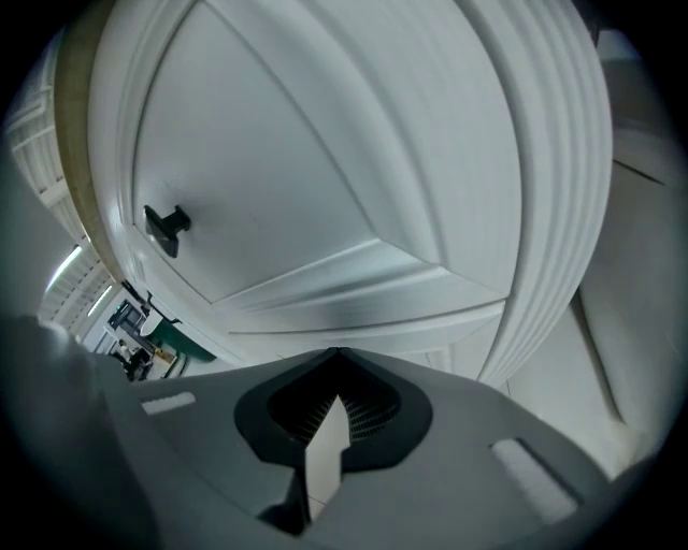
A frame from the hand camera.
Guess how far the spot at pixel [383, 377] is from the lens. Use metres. 0.065 metres
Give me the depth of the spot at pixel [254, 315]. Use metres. 0.169 metres
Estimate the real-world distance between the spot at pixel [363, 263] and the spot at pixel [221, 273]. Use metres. 0.130 metres
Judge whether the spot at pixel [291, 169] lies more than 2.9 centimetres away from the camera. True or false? true
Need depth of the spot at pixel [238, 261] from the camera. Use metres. 0.113 metres
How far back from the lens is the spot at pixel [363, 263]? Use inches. 3.6 inches
